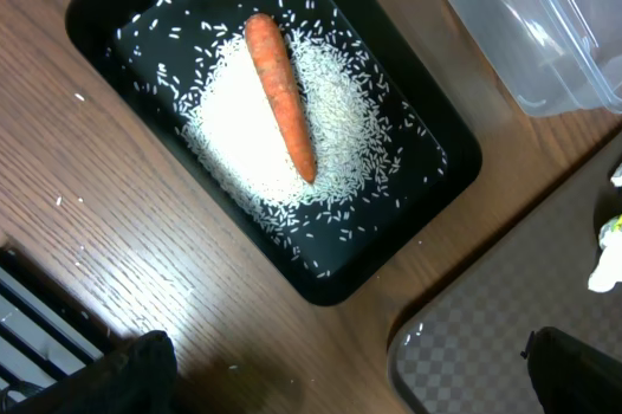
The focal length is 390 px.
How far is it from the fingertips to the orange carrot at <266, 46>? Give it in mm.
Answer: 249 mm
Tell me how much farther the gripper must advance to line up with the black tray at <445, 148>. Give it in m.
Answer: 0.262 m
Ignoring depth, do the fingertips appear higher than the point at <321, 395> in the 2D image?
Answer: yes
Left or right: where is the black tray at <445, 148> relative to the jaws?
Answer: right
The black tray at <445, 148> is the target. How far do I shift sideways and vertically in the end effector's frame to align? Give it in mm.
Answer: right by 85 mm / down by 26 mm
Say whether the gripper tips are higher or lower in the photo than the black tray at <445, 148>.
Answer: lower
